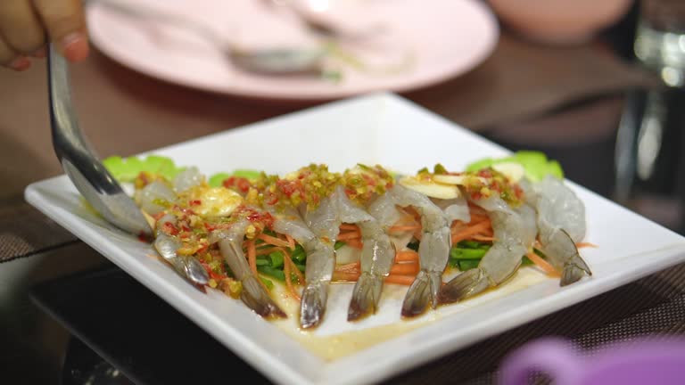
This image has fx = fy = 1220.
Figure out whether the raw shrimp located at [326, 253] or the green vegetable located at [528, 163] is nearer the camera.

The raw shrimp

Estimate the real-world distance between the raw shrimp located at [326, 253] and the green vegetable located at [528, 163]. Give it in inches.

5.9 inches

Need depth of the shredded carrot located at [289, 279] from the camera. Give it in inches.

21.2 inches

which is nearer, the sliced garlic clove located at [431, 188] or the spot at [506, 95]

The sliced garlic clove located at [431, 188]

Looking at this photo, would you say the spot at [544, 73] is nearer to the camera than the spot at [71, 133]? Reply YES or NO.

NO

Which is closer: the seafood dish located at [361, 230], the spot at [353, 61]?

The seafood dish located at [361, 230]

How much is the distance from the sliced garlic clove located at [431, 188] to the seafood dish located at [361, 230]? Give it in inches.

1.6 inches

